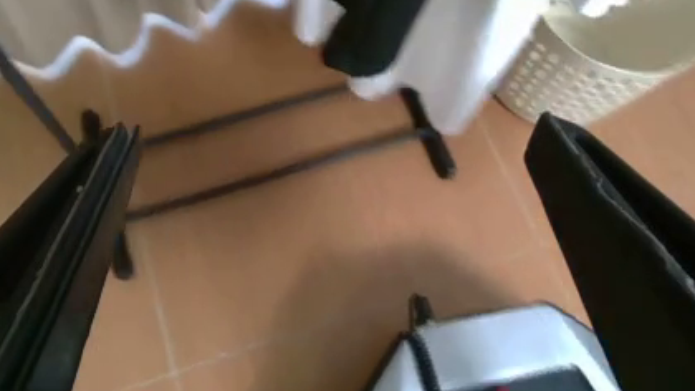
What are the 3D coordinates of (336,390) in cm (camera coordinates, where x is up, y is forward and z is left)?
(-38.9, 111.2, 2.4)

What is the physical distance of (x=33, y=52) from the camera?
104.5 cm

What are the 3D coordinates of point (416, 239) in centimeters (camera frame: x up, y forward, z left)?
(-9.4, 122.3, -14.9)

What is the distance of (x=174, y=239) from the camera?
1176 millimetres

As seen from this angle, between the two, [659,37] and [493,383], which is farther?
[659,37]

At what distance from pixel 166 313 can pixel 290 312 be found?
262mm

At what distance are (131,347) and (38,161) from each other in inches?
17.97

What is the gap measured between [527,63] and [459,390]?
2.273ft

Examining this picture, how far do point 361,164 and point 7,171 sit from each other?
797 millimetres

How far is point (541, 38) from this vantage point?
110.0cm

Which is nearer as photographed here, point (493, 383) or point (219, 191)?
point (493, 383)

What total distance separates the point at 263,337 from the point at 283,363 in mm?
67

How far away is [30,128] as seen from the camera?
3.776 ft

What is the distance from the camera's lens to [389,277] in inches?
46.96

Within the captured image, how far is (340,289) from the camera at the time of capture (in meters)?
1.178

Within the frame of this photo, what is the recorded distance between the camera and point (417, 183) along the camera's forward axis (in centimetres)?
127.0

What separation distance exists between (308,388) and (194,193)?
0.486 meters

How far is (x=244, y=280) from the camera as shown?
116.4 cm

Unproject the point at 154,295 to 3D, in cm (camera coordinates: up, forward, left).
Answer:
(-21.3, 113.1, 41.3)

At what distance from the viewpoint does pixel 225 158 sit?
1242 mm
